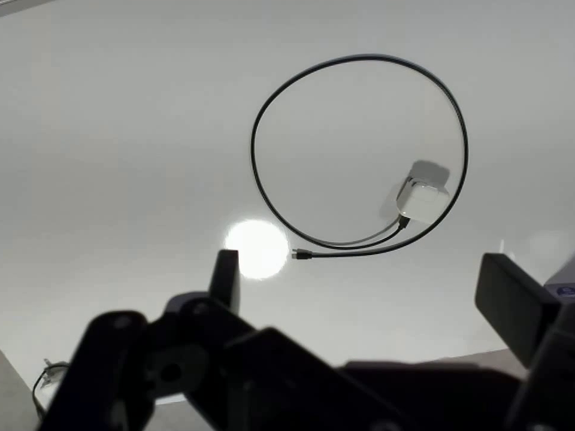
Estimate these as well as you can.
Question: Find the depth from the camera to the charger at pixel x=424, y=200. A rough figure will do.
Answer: It's 51 centimeters away.

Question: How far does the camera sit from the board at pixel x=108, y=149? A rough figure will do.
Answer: Somewhere near 51 centimeters.

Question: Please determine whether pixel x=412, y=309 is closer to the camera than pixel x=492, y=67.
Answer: No.

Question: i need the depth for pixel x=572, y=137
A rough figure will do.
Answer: The depth is 50 centimeters.

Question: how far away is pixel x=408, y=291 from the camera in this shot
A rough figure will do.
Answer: It's roughly 61 centimeters from the lens.

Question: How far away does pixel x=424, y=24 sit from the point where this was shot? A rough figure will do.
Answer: 45 centimeters from the camera.

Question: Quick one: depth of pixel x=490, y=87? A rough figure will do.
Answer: It's roughly 48 centimeters from the lens.

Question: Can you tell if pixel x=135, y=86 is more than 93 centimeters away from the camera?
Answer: No.

